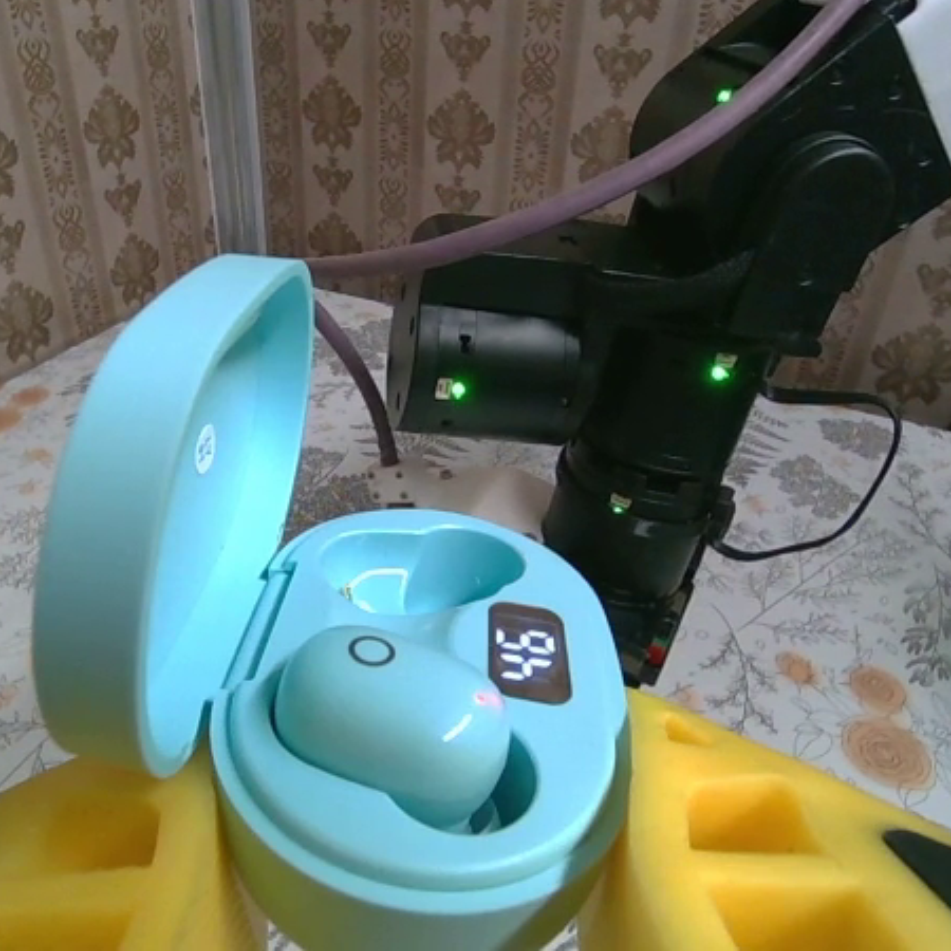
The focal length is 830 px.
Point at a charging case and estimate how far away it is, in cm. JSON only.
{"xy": [172, 607], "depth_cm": 7.6}
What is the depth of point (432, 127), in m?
0.774
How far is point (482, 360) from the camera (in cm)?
25.0
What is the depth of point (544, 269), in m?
0.244
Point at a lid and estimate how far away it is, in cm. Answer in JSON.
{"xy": [172, 491], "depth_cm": 5.4}
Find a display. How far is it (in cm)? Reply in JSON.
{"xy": [529, 654], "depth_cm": 8.5}
